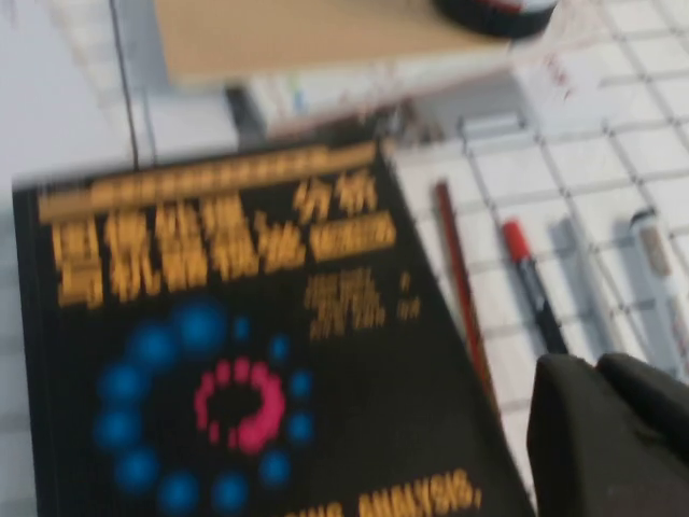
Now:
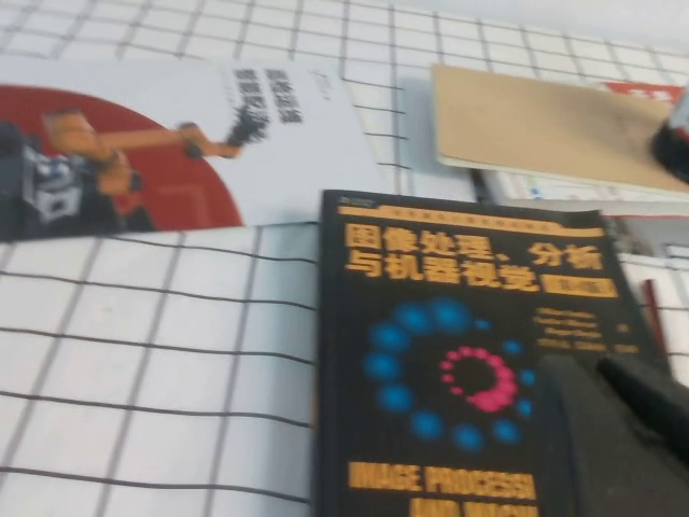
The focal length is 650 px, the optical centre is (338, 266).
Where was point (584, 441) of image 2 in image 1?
on the gripper
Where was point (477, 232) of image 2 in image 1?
[225, 190]
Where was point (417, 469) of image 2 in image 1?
out of view
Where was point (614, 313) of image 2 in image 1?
[393, 259]
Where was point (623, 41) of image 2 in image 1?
out of view
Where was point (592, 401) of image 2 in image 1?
on the gripper
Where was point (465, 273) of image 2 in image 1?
[215, 258]
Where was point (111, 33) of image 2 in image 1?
out of view
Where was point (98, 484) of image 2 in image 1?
out of view
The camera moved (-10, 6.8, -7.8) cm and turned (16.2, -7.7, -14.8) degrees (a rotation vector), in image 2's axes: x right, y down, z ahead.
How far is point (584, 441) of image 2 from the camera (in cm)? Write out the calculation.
Match in image 1: it moves with the camera, so can't triangulate
Depth by eye: about 8.4 cm
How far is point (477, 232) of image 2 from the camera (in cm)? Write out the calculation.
Match in image 1: (225, 190)
Lens distortion: small
With the camera's turn undone = (225, 190) rotated by (-16.2, 7.7, 14.8) degrees = (312, 358)
Shift in x = 312 - 477 = -165 px
Pixels from centre = 312 - 338 = -26 px
Depth = (focal length * move right - pixels from centre * move ahead) / shift = (650 * (-10) - (-26) * (-7.8)) / (-165) = (-6500 - 202.8) / (-165) = -6702.8 / (-165) = 40.6 cm
